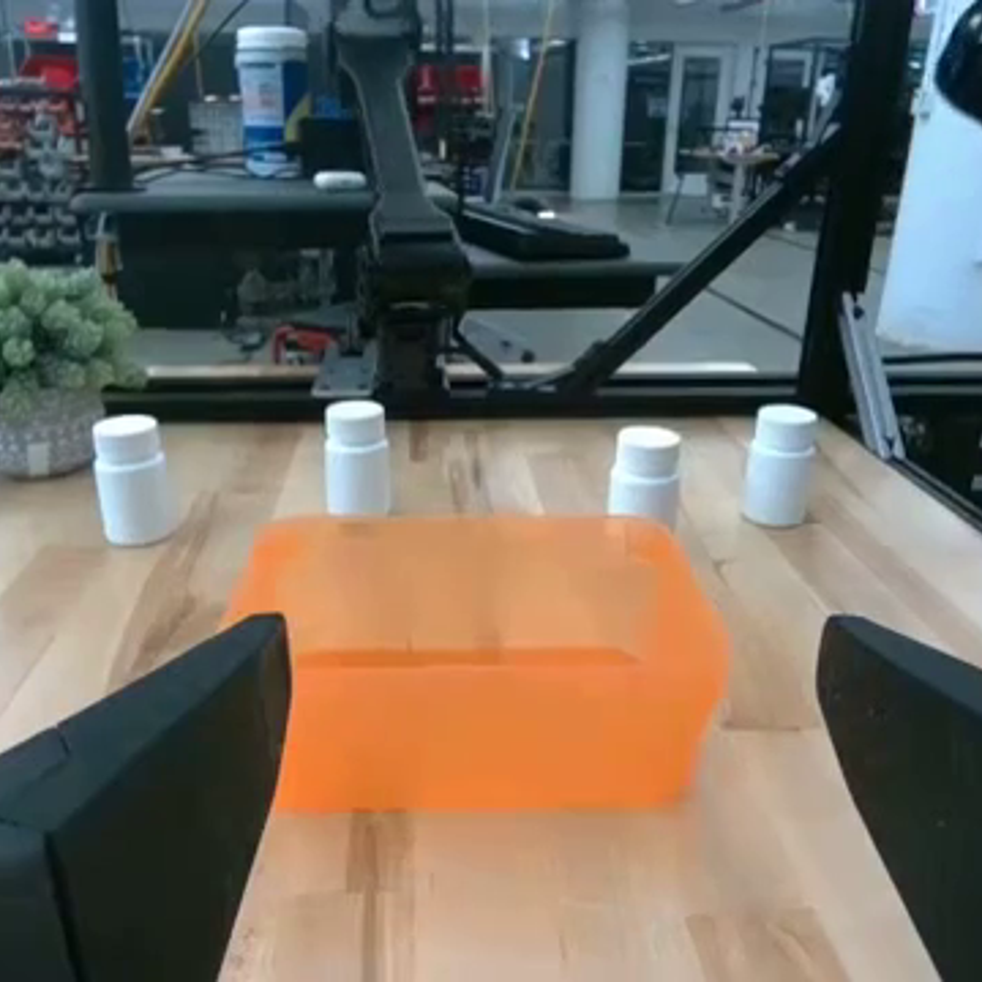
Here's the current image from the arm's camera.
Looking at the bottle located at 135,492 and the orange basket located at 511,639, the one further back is the bottle.
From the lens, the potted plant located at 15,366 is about 24.0 inches away.
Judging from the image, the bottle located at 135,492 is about 3.2 inches long.
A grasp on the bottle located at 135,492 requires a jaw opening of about 1.7 inches.
